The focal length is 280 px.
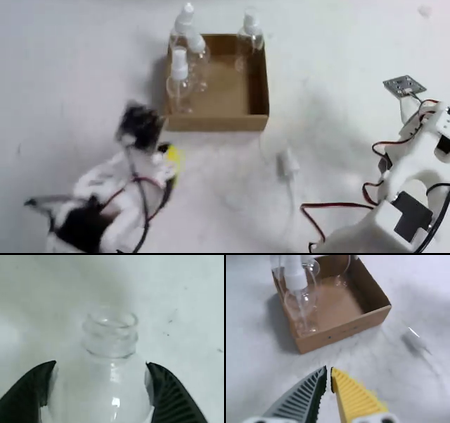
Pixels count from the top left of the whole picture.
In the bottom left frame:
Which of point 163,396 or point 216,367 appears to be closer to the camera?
point 163,396

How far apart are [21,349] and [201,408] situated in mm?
108

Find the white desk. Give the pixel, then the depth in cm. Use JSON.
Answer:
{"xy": [212, 267], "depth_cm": 13.3}

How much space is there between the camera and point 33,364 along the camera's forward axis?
0.496 feet

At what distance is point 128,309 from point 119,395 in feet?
0.158

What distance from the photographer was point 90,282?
0.134m

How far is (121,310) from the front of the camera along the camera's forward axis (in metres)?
0.140

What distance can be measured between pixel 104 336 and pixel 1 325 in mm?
53

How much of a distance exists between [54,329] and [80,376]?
29mm

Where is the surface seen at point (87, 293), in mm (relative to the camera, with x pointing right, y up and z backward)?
(-12, 22, -136)

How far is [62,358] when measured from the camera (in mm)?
150

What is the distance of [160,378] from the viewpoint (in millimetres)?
122

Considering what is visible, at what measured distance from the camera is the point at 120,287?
0.445 ft

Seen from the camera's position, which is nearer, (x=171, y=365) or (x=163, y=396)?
(x=163, y=396)

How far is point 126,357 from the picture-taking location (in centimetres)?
14.8

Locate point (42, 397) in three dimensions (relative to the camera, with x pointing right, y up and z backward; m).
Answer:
(-0.027, -0.023, -0.111)

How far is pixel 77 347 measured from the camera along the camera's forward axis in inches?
5.82
